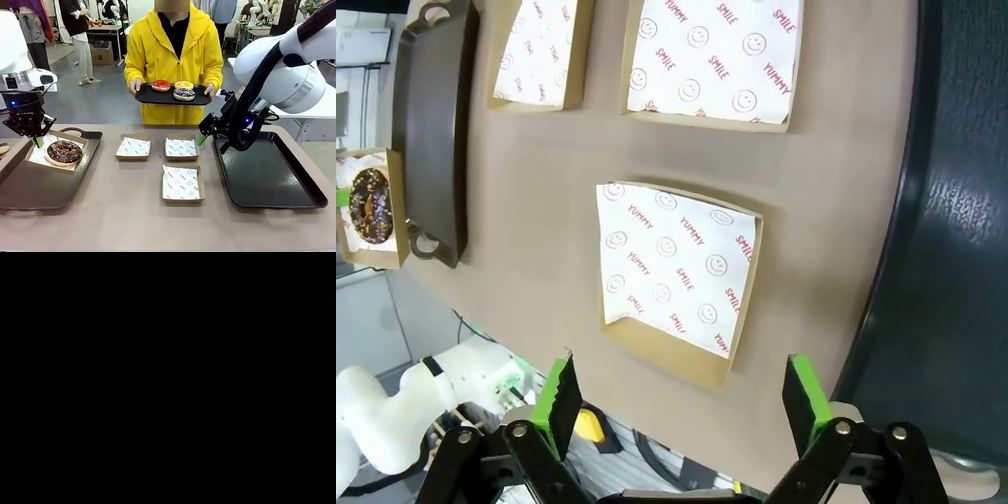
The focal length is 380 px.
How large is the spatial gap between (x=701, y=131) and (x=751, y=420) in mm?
253

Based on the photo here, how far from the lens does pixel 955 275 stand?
202mm

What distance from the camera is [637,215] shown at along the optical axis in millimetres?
306

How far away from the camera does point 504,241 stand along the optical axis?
44.0 centimetres

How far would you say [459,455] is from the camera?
0.075 meters

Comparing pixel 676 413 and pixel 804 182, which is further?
pixel 676 413

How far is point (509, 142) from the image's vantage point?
0.395 meters

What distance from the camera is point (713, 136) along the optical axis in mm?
275

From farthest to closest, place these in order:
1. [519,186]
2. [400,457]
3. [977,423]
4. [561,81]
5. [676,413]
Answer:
[400,457], [519,186], [676,413], [561,81], [977,423]

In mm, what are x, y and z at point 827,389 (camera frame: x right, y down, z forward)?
(123, 103, 277)

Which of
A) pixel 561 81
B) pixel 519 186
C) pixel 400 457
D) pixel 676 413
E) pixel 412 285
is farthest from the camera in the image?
pixel 412 285

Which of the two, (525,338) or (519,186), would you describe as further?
(525,338)

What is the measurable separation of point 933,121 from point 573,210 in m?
0.319

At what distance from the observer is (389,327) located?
321.4 cm

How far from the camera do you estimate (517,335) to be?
0.476 m

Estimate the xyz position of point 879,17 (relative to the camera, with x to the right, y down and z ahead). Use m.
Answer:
(0.137, -0.162, 0.190)

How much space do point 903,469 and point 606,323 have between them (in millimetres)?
298

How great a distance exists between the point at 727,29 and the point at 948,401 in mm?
322

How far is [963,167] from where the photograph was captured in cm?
18.4

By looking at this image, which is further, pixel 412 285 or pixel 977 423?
pixel 412 285

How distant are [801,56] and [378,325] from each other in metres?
4.345

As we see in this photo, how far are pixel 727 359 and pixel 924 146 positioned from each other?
22.5cm

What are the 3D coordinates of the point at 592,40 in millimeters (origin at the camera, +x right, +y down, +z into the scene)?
(-75, -204, 307)
